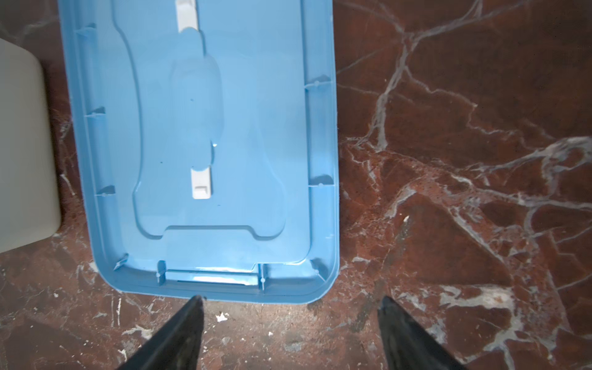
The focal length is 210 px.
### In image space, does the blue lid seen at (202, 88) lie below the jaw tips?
No.

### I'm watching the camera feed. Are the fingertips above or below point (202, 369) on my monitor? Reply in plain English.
In the image, the fingertips are above point (202, 369).

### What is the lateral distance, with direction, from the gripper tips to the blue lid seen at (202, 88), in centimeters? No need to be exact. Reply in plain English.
The lateral move that lines the hand up with the blue lid seen at (202, 88) is 7 cm left.

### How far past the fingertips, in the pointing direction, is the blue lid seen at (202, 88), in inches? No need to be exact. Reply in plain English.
The fingertips would draw level with the blue lid seen at (202, 88) after a forward move of 6 in.

